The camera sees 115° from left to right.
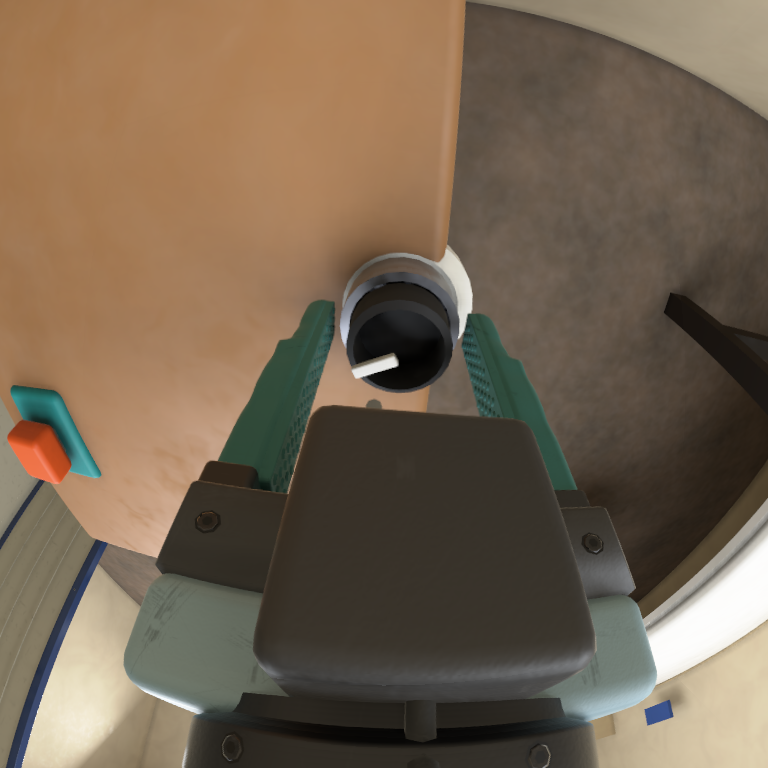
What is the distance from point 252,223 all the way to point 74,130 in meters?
0.125

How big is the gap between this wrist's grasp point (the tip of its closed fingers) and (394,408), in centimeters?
6.5

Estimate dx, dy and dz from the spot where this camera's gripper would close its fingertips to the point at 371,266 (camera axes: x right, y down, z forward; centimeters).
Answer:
(-1.3, -2.6, 0.1)

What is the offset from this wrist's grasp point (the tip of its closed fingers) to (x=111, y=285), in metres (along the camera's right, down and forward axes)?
(-0.164, -0.030, 0.011)

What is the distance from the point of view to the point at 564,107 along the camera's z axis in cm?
67.7

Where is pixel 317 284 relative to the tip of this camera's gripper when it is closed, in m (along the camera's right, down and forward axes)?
(-0.039, -0.021, 0.010)

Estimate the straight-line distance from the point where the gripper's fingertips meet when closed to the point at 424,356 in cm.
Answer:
1.9

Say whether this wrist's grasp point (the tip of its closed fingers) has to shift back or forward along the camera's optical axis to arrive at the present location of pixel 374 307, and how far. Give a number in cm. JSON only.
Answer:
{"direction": "back", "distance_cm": 2.7}

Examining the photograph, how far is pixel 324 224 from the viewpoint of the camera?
0.160 meters

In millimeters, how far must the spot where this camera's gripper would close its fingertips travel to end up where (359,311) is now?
26

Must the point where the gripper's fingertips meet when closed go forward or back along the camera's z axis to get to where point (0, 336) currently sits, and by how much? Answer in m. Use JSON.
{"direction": "forward", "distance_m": 0.032}

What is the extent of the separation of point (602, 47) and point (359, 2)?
969mm

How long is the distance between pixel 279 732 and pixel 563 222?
104.5cm

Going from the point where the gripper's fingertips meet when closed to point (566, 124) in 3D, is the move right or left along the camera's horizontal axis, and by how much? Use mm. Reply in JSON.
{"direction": "right", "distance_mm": 431}

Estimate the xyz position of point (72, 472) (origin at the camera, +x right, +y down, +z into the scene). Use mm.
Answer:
(-309, 88, 286)

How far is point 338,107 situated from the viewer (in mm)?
129

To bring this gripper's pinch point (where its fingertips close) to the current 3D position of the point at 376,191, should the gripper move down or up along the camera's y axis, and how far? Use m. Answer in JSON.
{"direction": "up", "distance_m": 0.056}

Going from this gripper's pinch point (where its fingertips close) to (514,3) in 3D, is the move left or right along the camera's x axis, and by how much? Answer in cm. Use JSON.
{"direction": "right", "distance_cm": 28.0}

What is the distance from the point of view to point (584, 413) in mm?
1191

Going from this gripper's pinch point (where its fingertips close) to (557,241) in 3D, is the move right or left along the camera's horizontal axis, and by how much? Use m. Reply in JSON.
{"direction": "right", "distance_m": 0.442}
